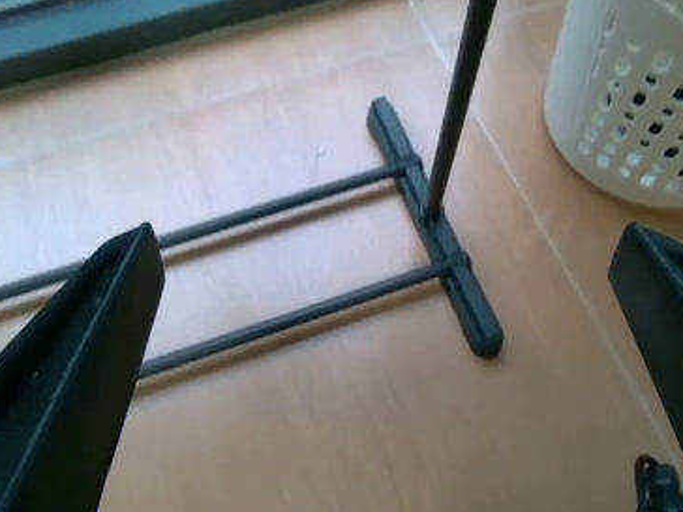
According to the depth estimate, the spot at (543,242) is 35 in from the camera.
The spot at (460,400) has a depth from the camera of 31 in.
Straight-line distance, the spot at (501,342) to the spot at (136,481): 20 in.
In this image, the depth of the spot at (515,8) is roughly 43 in.
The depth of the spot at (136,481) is 29 in.
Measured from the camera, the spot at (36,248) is 35 in away.
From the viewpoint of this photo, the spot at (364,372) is 32 in away.
